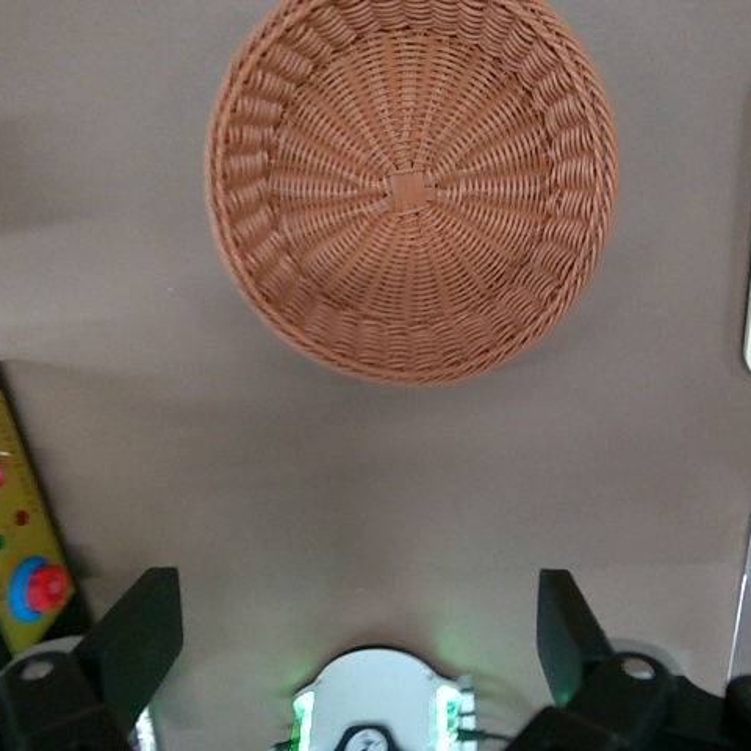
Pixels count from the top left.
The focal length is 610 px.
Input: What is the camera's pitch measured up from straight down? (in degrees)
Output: about 22 degrees
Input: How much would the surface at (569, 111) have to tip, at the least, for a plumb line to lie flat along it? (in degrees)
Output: about 26 degrees
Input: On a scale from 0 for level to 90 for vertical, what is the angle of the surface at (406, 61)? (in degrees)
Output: about 2 degrees
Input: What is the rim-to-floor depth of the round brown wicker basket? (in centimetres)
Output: about 4.3 cm
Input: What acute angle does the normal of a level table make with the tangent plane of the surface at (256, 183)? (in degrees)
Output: about 34 degrees
